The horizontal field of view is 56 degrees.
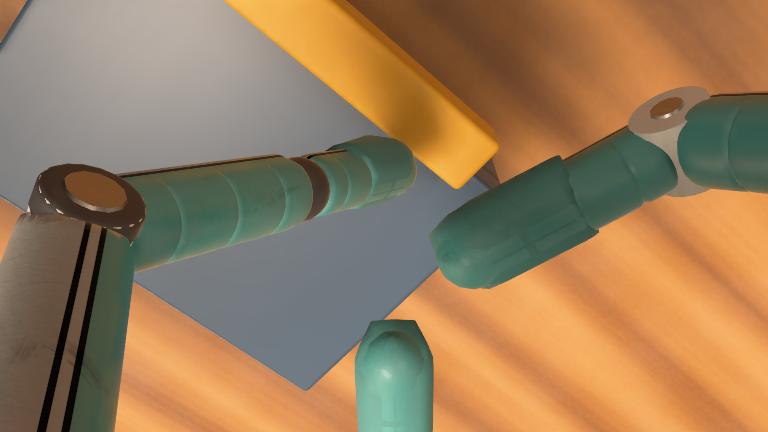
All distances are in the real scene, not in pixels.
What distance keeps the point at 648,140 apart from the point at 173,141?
141mm

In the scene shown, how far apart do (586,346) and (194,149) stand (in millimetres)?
213

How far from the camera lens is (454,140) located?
0.193 metres

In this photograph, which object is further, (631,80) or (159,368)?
(159,368)

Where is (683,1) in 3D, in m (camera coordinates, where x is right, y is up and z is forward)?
(0.110, 0.079, 0.263)

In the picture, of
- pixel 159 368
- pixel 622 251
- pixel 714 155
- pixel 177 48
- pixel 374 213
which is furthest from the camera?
pixel 159 368

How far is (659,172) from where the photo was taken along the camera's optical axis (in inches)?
4.39

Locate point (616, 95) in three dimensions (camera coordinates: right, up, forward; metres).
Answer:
(0.091, 0.047, 0.279)

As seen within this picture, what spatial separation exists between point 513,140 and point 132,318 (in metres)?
0.189

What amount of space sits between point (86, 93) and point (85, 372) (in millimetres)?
149

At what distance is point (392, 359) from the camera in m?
0.130

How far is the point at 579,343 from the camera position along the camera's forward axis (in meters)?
0.336

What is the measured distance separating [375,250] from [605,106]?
11.9 centimetres

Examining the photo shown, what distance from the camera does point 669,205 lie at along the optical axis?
0.302 m

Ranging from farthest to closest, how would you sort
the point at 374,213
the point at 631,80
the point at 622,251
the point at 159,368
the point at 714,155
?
the point at 159,368
the point at 622,251
the point at 631,80
the point at 374,213
the point at 714,155

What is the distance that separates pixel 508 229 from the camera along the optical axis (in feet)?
0.381

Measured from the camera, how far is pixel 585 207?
0.114m

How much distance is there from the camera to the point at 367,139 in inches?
6.55

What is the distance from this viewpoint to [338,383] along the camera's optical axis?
347 mm

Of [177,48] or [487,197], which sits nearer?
[487,197]

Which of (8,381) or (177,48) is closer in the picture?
(8,381)

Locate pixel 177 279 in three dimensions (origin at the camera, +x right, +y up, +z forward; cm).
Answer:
(-6.6, -2.0, 23.0)

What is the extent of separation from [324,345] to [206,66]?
100 millimetres
